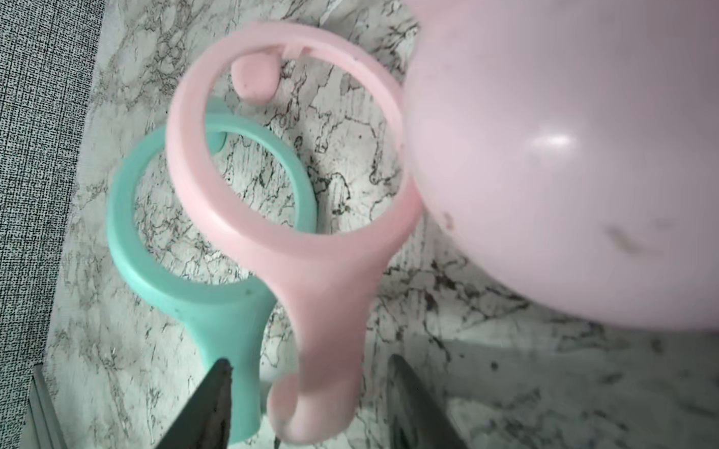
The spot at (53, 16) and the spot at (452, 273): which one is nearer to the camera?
The nearer one is the spot at (452, 273).
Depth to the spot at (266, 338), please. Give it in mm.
The spot at (266, 338) sits about 141 millimetres away.
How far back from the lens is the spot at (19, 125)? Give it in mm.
The spot at (19, 125) sits about 419 millimetres away.
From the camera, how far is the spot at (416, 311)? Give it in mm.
About 103 millimetres from the camera.
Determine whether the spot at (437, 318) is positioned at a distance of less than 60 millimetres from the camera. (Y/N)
N.
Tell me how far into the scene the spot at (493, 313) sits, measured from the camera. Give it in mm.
Depth: 91 millimetres.
